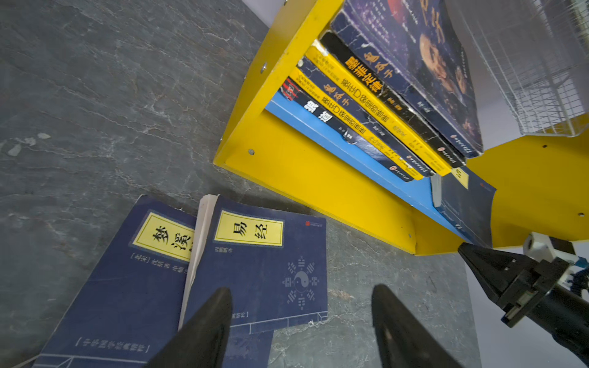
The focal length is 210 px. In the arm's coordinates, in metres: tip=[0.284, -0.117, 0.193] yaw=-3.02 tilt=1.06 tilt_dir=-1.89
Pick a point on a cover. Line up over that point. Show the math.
Cover: at (264, 258)
Spot straight below the gripper: (195, 293)
Offset right in the image: about 0.064 m
Offset up in the image: about 0.035 m
Image right, in the arm's axes = (cos(yaw), sin(yaw)) = (cos(-3.02), sin(-3.02)) = (-0.993, -0.121)
Image up, in the arm's axes = (-sin(yaw), cos(yaw)) = (0.121, -0.993)
Move = offset right * image right + offset up * image up = 0.064 * (-0.993, -0.121) + 0.035 * (0.121, -0.993) = (-0.059, -0.042) m
New position = tip + move = (0.284, -0.117) + (-0.059, -0.042) = (0.225, -0.159) m
Distance to move = sqrt((-0.059)^2 + (-0.042)^2) = 0.072 m
Lined up already (within 0.02 m)? 0.072 >= 0.02, so no
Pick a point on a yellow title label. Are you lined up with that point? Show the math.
Yellow title label: at (238, 228)
Spot straight below the gripper: (195, 293)
Offset right in the image: about 0.025 m
Offset up in the image: about 0.062 m
Image right, in the arm's axes = (cos(yaw), sin(yaw)) = (cos(-3.02), sin(-3.02)) = (-0.993, -0.121)
Image up, in the arm's axes = (-sin(yaw), cos(yaw)) = (0.121, -0.993)
Move = offset right * image right + offset up * image up = 0.025 * (-0.993, -0.121) + 0.062 * (0.121, -0.993) = (-0.017, -0.065) m
New position = tip + move = (0.284, -0.117) + (-0.017, -0.065) = (0.267, -0.182) m
Distance to move = sqrt((-0.017)^2 + (-0.065)^2) = 0.067 m
Lined up (within 0.02 m)? 0.067 >= 0.02, so no
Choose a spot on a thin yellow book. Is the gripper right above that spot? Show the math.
Thin yellow book: at (328, 64)
Spot straight below the gripper: (195, 293)
Offset right in the image: about 0.021 m
Offset up in the image: about 0.151 m
Image right, in the arm's axes = (cos(yaw), sin(yaw)) = (cos(-3.02), sin(-3.02)) = (-0.993, -0.121)
Image up, in the arm's axes = (-sin(yaw), cos(yaw)) = (0.121, -0.993)
Move = offset right * image right + offset up * image up = 0.021 * (-0.993, -0.121) + 0.151 * (0.121, -0.993) = (-0.003, -0.152) m
New position = tip + move = (0.284, -0.117) + (-0.003, -0.152) = (0.281, -0.269) m
Distance to move = sqrt((-0.003)^2 + (-0.152)^2) = 0.152 m
Lined up (within 0.02 m)? 0.152 >= 0.02, so no
